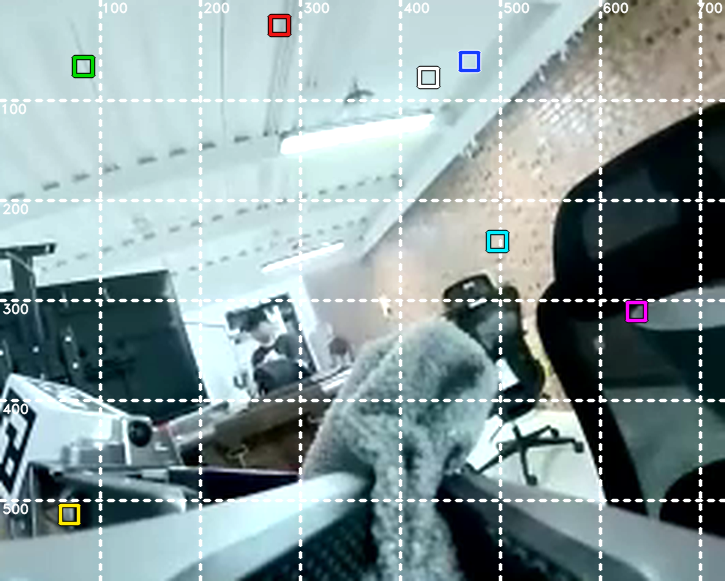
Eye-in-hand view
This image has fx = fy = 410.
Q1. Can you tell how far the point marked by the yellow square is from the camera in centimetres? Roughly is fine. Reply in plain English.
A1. 16 centimeters.

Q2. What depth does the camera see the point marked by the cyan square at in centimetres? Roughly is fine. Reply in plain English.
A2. Roughly 373 centimeters.

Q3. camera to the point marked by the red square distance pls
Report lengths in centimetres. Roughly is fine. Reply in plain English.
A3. About 210 centimeters.

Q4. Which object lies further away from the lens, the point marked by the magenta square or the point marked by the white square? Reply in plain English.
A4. The point marked by the white square, it's more distant.

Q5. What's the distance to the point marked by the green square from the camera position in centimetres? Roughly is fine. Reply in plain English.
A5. Approximately 185 centimeters.

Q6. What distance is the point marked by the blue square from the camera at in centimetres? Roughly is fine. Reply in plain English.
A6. I'd estimate 296 centimeters.

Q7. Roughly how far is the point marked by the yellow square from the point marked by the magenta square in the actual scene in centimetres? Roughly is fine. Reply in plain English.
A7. roughly 54 centimeters

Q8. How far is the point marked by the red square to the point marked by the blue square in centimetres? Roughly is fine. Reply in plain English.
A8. They're about 164 centimeters apart.

